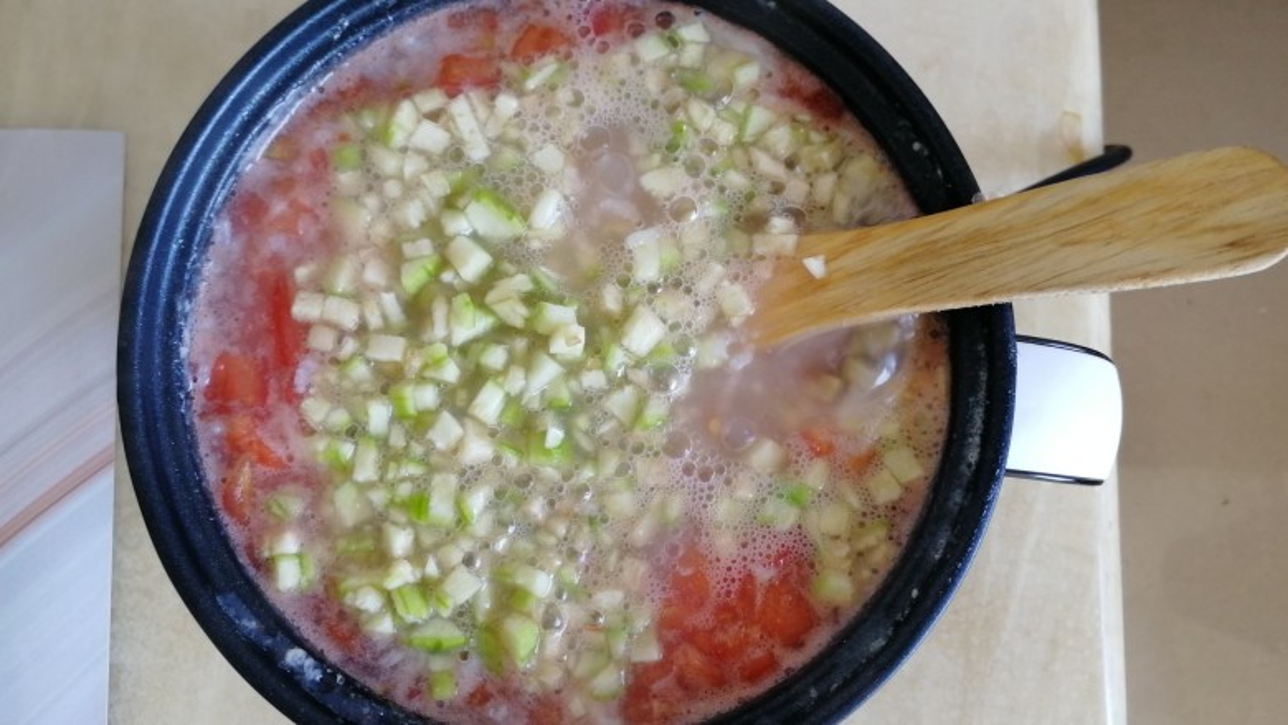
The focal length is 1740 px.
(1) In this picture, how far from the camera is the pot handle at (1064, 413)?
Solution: Looks like 46.9 cm.
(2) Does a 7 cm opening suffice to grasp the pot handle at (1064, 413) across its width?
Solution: yes
